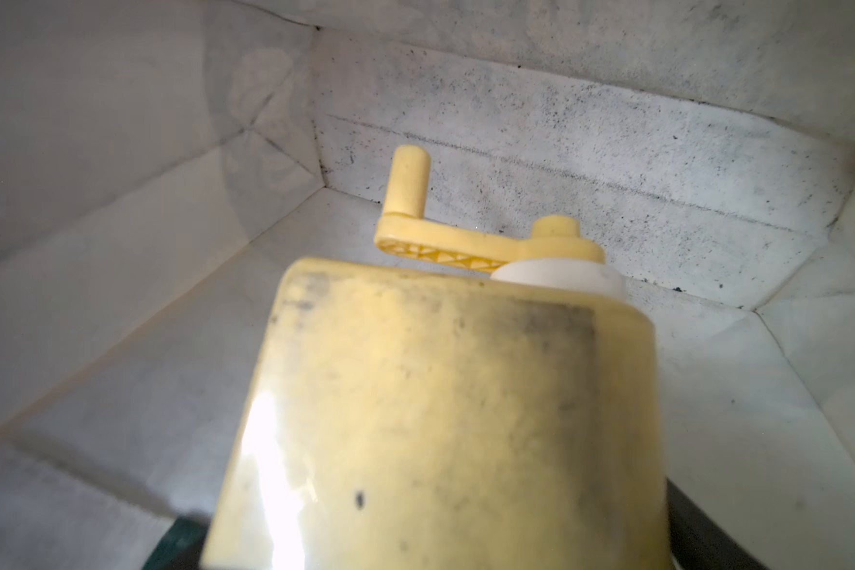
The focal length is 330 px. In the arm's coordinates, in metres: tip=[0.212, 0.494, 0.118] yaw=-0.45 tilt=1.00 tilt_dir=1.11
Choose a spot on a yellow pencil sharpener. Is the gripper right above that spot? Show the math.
Yellow pencil sharpener: at (444, 402)
Spot straight below the gripper: (458, 470)
Gap right in the picture ≈ -0.005 m
Gap up in the picture ≈ 0.008 m
Picture right, in the arm's axes = (cos(yaw), sin(yaw)) = (cos(-0.45), sin(-0.45)) = (0.900, -0.435)
Picture up, in the arm's axes = (-sin(yaw), cos(yaw)) = (0.435, 0.900)
Move = gap right · picture right + gap up · picture up = -0.005 · (0.900, -0.435) + 0.008 · (0.435, 0.900) = (-0.001, 0.009) m
Target = tip + move = (0.212, 0.494) + (-0.001, 0.009) = (0.211, 0.503) m
Length of the move = √((-0.001)² + 0.009²) = 0.009 m
Lined up (within 0.02 m)? 0.009 < 0.02, so yes
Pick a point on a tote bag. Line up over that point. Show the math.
Tote bag: at (645, 177)
Spot straight below the gripper: (458, 470)
Gap right in the picture ≈ 0.120 m
Gap up in the picture ≈ 0.159 m
Picture right, in the arm's axes = (cos(yaw), sin(yaw)) = (cos(-0.45), sin(-0.45)) = (0.900, -0.435)
Picture up, in the arm's axes = (-sin(yaw), cos(yaw)) = (0.435, 0.900)
Move = gap right · picture right + gap up · picture up = 0.120 · (0.900, -0.435) + 0.159 · (0.435, 0.900) = (0.177, 0.091) m
Target = tip + move = (0.212, 0.494) + (0.177, 0.091) = (0.389, 0.585) m
Length of the move = √(0.177² + 0.091²) = 0.199 m
Lined up before the move (within 0.02 m)? 0.199 ≥ 0.02, so no
